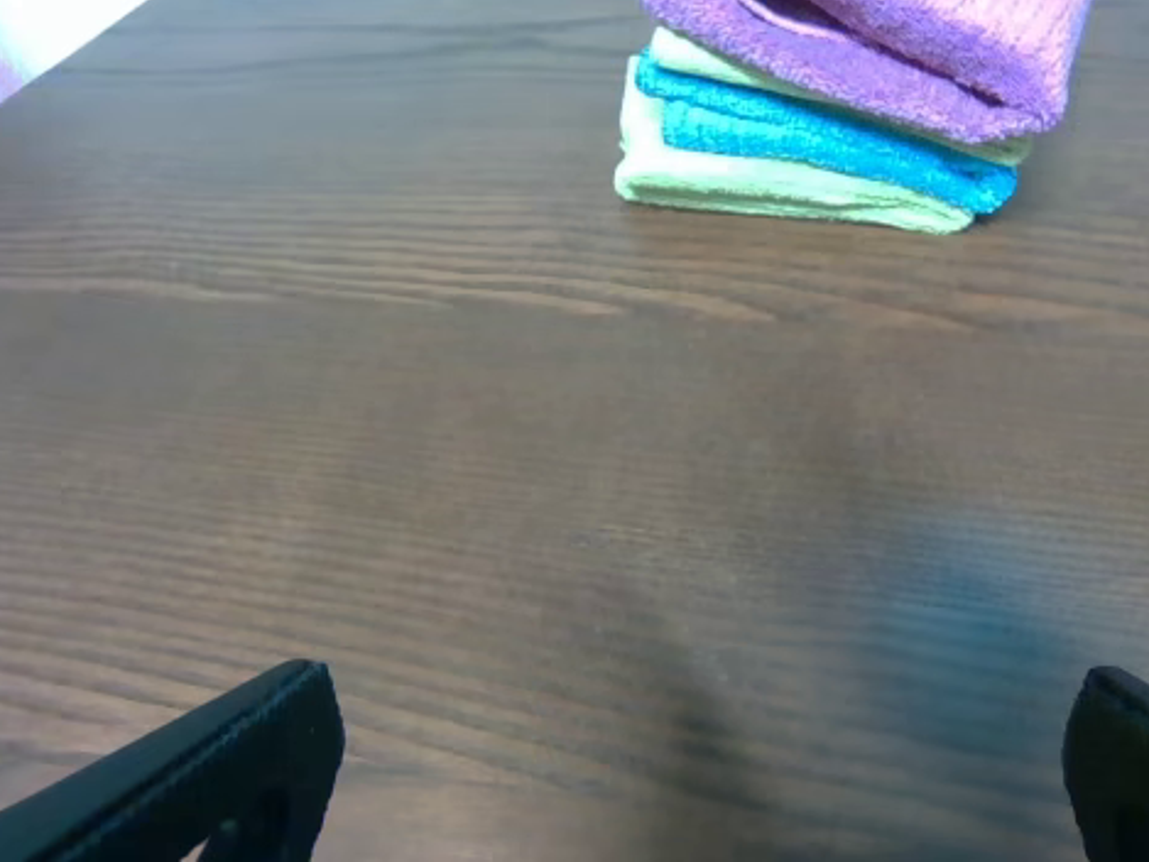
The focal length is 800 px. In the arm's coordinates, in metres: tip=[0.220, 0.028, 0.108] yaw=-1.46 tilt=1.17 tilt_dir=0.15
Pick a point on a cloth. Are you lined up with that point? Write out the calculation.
Cloth: pixel (941, 55)
Where the gripper would land if it went straight down: below the picture
Gap right in the picture ≈ 0.083 m
Gap up in the picture ≈ 0.241 m
Picture right, in the arm's axes = (cos(yaw), sin(yaw)) = (cos(-1.46), sin(-1.46)) = (0.111, -0.994)
Picture up, in the arm's axes = (-sin(yaw), cos(yaw)) = (0.994, 0.111)
Move = gap right × picture right + gap up × picture up = 0.083 × (0.111, -0.994) + 0.241 × (0.994, 0.111) = (0.249, -0.056) m
Target = tip + move = (0.220, 0.028) + (0.249, -0.056) = (0.469, -0.028) m
Distance to move = √(0.249² + (-0.056)²) = 0.255 m
Lined up (within 0.02 m)? 0.255 ≥ 0.02, so no
